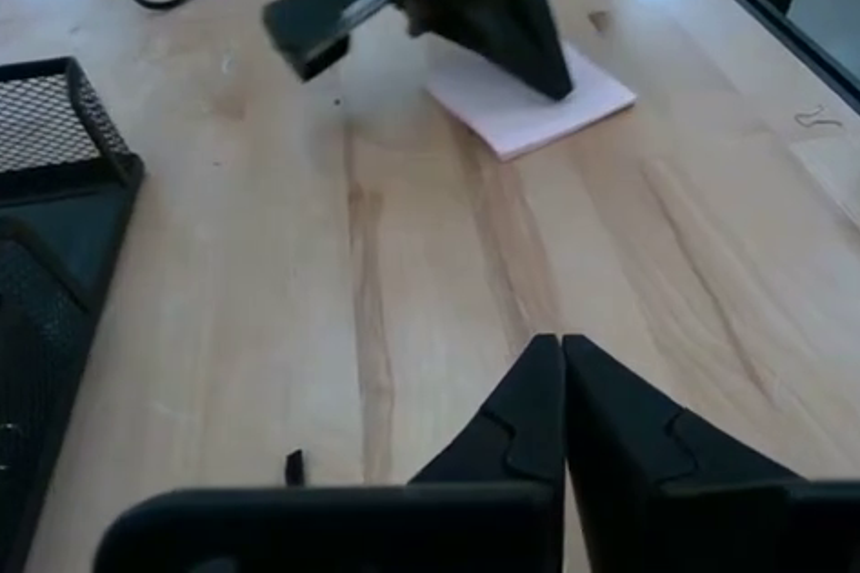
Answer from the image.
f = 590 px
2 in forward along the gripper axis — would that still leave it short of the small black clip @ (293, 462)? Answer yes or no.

No.

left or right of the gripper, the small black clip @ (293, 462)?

Left.

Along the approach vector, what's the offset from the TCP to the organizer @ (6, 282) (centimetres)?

5.3 cm.

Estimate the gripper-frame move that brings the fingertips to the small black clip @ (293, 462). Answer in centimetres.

Left by 6.8 cm / down by 5.6 cm / forward by 3.7 cm.

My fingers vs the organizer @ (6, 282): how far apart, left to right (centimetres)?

Left by 14.8 cm.

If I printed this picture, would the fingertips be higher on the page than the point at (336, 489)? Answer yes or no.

Yes.

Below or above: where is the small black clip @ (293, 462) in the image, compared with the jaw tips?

Below.

